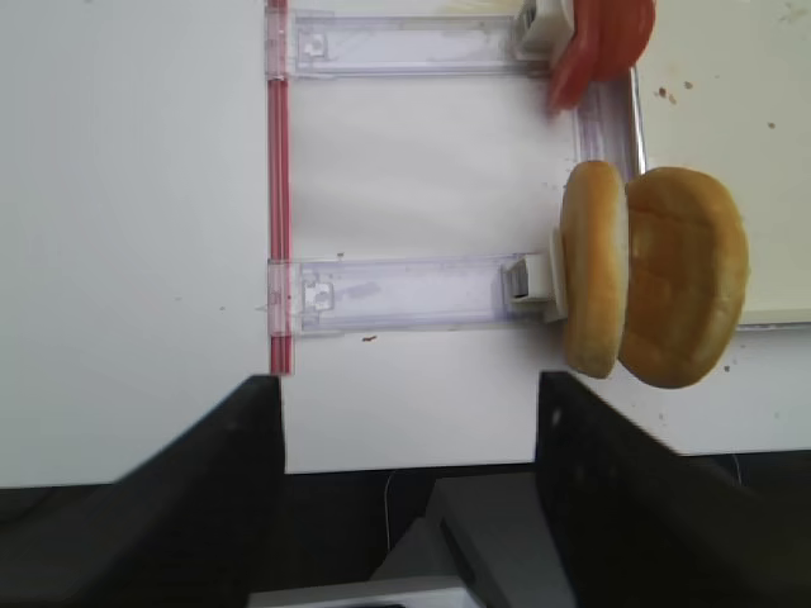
how far left-right is the bun halves near (653,271) relative to the hand
Use m. right 0.104
